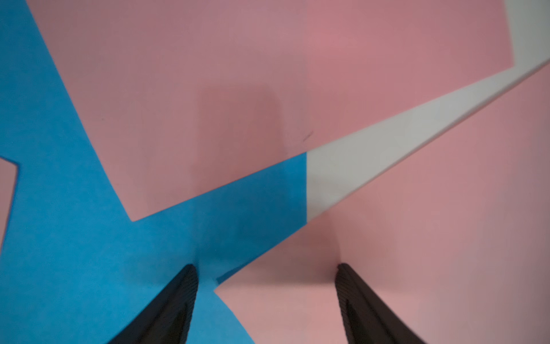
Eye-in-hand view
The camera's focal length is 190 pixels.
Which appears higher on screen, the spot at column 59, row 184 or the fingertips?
In the image, the spot at column 59, row 184 appears higher than the fingertips.
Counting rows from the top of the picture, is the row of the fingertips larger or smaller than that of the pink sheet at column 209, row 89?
The row number is larger for the fingertips.
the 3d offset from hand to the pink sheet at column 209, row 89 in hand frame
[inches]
1.1 in left, 3.1 in up and 1.1 in forward, relative to the hand.
